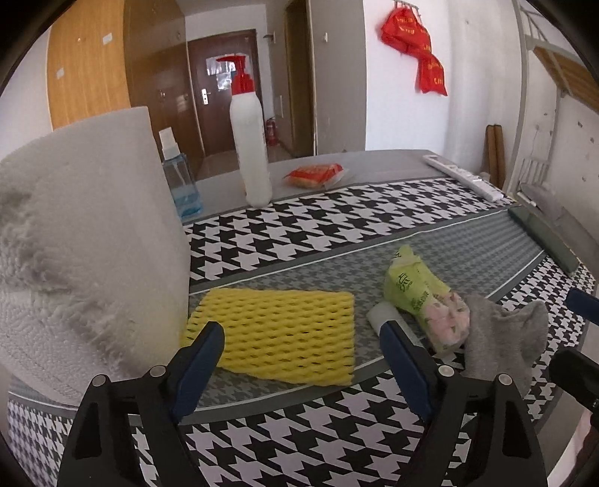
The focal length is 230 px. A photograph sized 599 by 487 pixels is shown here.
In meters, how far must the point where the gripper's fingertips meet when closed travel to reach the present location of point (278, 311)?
0.03

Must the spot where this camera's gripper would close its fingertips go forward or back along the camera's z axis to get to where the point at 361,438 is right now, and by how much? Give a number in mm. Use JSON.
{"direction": "back", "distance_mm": 31}

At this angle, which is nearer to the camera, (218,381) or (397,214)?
(218,381)

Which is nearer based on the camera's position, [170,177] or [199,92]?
[170,177]

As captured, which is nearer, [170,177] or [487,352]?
[487,352]

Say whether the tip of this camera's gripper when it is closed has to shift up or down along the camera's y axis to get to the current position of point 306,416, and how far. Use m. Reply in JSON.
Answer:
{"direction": "down", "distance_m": 0.056}

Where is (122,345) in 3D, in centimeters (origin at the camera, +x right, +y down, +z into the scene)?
(-7.6, 3.6, 7.2)

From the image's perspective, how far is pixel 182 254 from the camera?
19.4 centimetres

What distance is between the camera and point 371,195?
0.979ft

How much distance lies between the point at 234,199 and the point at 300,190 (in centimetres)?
9.5

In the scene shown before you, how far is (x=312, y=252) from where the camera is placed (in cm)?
21.9

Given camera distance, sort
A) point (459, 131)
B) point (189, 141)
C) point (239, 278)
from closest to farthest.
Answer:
point (239, 278), point (459, 131), point (189, 141)

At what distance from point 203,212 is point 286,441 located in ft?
0.94

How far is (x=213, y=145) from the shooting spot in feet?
10.24

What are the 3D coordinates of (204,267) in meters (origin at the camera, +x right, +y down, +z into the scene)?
(-0.095, 0.006, 0.213)

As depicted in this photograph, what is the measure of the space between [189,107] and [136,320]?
3.32 metres

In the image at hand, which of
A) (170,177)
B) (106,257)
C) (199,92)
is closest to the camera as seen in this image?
(106,257)

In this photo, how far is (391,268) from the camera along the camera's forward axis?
0.509 feet

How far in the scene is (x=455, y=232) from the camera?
23.1cm

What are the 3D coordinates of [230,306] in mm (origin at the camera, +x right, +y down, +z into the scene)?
(-50, 33, 156)

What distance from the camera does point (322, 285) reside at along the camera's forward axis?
188 mm

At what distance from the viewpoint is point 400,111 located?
109.3cm

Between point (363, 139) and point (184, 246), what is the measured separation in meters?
1.31

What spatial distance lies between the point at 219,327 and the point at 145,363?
0.04m

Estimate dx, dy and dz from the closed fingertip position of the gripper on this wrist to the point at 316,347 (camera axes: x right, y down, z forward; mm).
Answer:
(10, 19, 5)

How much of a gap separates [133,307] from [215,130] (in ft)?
12.29

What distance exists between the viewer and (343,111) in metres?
1.29
